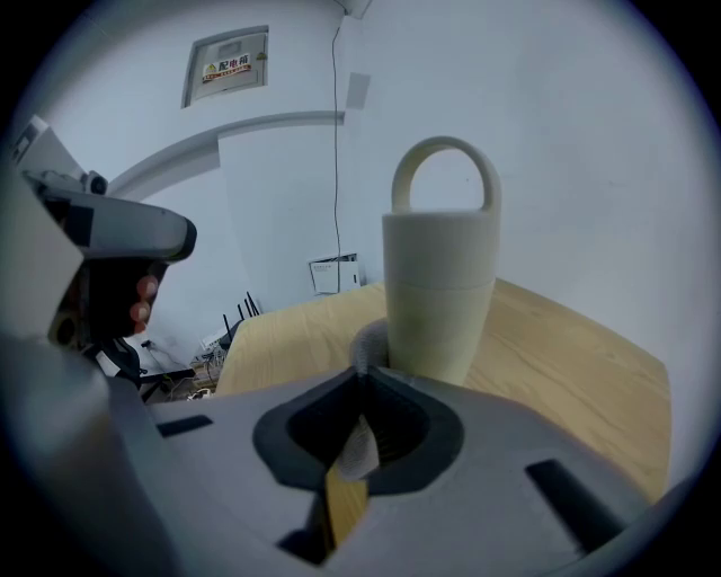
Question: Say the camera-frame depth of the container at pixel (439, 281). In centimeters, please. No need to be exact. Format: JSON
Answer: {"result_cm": 7}

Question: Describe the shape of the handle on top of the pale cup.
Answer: A rounded arch or loop

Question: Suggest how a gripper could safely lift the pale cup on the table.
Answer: Grip the top loop gently and keep it upright.

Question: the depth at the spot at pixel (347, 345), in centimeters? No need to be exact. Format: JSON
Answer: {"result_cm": 24}

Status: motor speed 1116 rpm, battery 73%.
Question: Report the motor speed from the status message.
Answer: The motor speed is 1116 rpm.

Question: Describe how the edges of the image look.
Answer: The corners are black and the view is curved, as with a fisheye lens.

